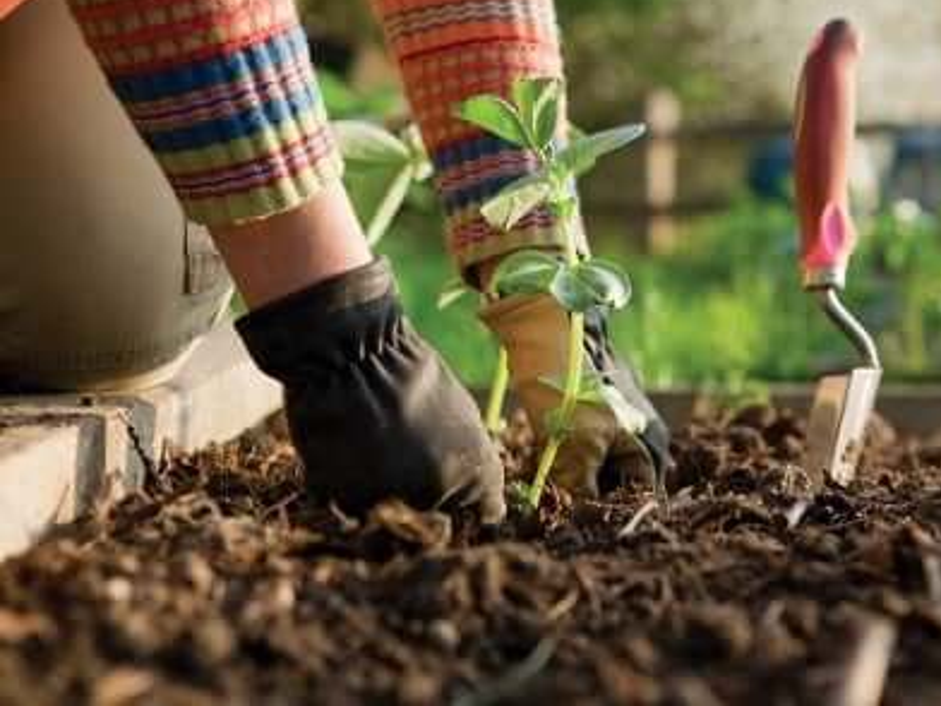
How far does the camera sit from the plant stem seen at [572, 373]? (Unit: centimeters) 114.4
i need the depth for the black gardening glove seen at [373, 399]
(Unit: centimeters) 106.1
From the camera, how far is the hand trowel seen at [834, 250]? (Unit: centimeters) 121.4
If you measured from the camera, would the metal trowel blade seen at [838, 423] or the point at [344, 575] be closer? point at [344, 575]
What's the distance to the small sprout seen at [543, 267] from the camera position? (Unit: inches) 44.0
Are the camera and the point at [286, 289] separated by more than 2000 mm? No.
